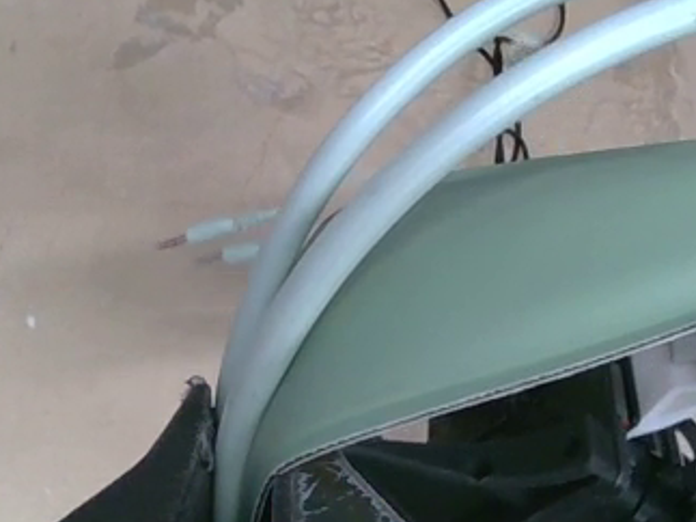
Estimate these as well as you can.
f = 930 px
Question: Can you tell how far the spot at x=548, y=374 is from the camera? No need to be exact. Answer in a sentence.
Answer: Measured from the camera, the spot at x=548, y=374 is 11 centimeters away.

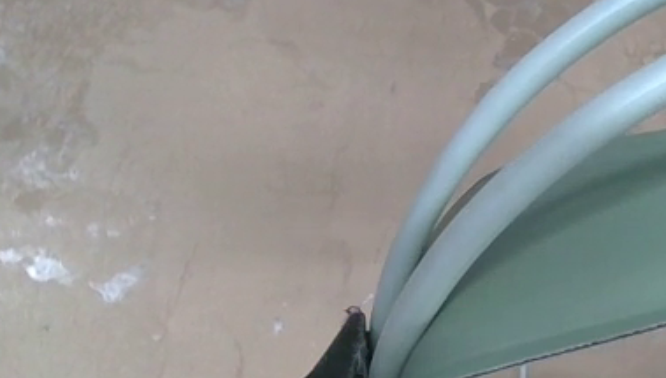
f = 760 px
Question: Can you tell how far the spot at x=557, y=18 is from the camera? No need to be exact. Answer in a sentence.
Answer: Measured from the camera, the spot at x=557, y=18 is 49 centimeters away.

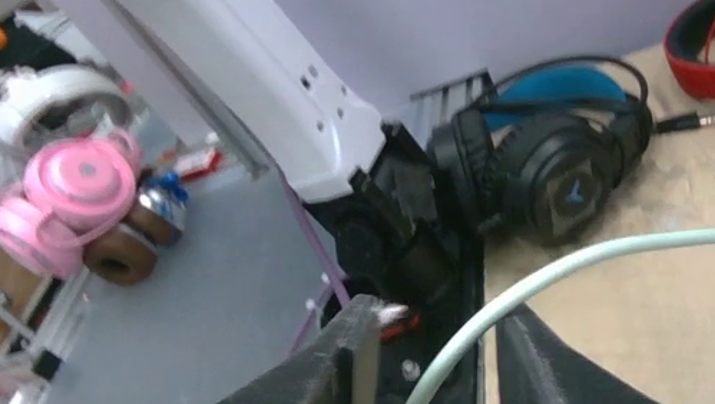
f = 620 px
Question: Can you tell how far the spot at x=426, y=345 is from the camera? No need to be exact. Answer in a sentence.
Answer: Measured from the camera, the spot at x=426, y=345 is 47 centimeters away.

